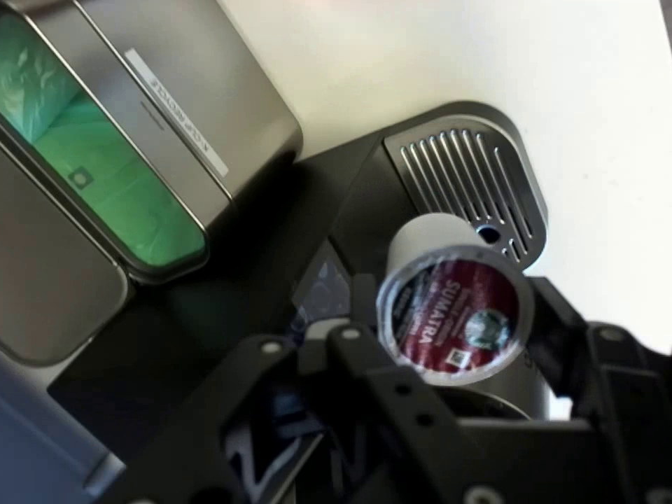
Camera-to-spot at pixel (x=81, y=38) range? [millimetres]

387 mm

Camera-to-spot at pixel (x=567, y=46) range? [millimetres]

449 mm

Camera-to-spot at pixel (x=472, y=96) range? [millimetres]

501 mm

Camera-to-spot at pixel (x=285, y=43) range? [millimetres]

533 mm

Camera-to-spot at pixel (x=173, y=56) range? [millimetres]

456 mm

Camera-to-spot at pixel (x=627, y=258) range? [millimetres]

549 mm

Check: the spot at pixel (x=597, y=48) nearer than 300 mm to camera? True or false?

False

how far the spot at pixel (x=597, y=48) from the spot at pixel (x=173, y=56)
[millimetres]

371 mm

